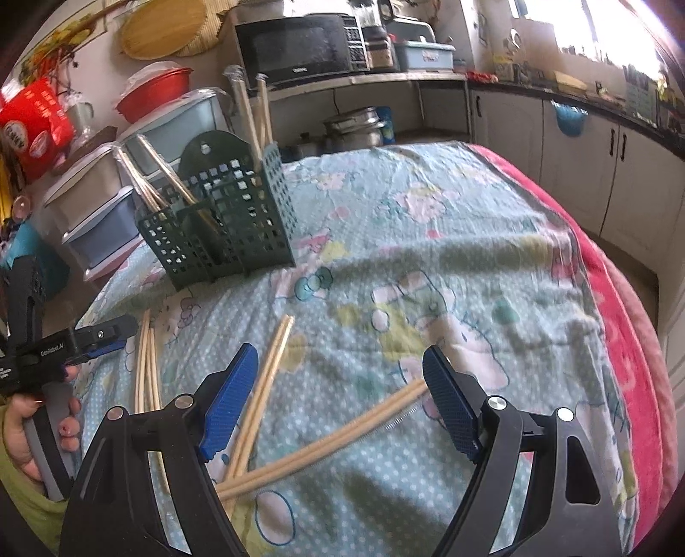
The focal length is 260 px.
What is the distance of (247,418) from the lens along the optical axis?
0.498 ft

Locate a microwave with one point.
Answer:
[299, 47]

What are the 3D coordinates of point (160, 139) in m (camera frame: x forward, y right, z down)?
(0.561, -0.533, -0.422)

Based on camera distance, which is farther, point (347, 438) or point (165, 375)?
point (165, 375)

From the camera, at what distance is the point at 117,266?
25.19 inches

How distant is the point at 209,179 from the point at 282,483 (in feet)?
1.043

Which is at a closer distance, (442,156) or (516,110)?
(442,156)

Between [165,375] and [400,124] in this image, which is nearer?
[165,375]

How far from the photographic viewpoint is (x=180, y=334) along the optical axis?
0.762 ft

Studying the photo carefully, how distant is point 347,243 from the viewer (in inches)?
11.25

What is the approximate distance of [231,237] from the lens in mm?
255

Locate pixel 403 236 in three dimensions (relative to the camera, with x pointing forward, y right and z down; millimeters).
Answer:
(274, 68, -49)

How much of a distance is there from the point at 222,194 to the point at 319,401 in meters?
0.199

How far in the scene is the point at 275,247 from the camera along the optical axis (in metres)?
0.267

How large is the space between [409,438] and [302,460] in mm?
61

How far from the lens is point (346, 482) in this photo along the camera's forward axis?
0.110m

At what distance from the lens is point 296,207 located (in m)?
0.389

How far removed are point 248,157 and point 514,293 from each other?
0.305 meters
